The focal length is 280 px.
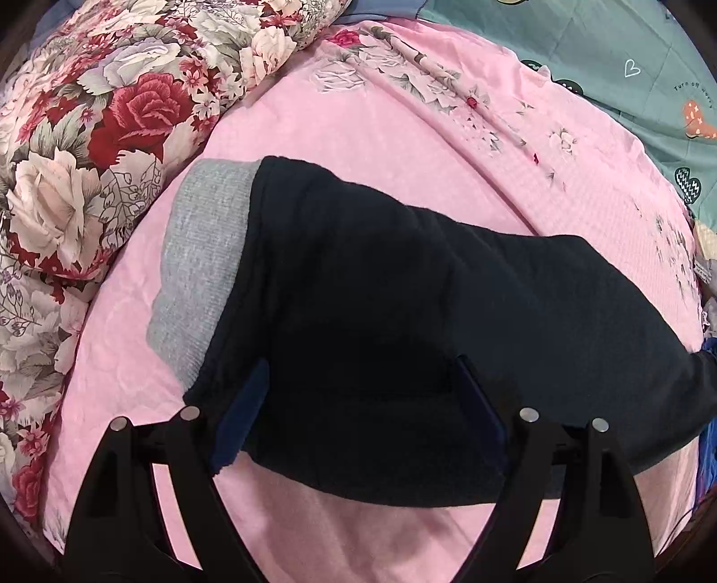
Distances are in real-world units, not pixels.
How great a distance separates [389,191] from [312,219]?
91 millimetres

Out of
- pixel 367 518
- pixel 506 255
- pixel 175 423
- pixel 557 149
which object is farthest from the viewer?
pixel 557 149

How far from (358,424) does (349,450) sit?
1.3cm

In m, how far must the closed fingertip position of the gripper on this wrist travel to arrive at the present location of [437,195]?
0.128

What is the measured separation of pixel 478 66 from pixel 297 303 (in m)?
0.389

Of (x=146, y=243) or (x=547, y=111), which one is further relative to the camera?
(x=547, y=111)

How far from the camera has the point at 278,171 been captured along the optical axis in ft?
0.366

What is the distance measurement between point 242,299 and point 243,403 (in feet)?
0.137

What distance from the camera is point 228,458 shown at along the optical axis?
0.063m

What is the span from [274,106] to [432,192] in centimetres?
16.2

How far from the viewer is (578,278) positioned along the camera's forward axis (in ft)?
0.435

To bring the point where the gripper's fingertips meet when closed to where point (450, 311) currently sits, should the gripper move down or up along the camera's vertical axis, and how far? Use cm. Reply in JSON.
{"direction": "up", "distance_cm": 2.3}

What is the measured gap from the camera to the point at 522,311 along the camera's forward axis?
0.124 metres

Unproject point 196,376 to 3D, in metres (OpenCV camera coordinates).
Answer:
(-0.067, 0.038, 0.096)

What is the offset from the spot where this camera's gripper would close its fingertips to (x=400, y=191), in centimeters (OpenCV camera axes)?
(3.0, -10.1, 5.3)

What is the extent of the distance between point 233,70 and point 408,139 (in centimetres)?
15.9

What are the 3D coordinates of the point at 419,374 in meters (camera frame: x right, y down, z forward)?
(0.026, 0.037, 0.109)

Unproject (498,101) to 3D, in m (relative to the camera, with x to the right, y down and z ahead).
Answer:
(0.171, -0.223, 0.247)

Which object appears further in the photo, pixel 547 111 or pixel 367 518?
pixel 547 111

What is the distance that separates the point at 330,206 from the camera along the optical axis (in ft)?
0.368

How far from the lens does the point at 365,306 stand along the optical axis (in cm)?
11.0

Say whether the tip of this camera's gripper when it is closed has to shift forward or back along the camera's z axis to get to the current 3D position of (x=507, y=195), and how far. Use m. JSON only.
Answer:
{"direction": "forward", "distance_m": 0.067}

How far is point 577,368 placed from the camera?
0.115m

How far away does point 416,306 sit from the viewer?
112 millimetres

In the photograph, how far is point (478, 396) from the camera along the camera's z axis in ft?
0.271

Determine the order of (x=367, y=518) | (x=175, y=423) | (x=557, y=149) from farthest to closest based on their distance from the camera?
1. (x=557, y=149)
2. (x=367, y=518)
3. (x=175, y=423)

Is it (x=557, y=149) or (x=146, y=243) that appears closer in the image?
(x=146, y=243)
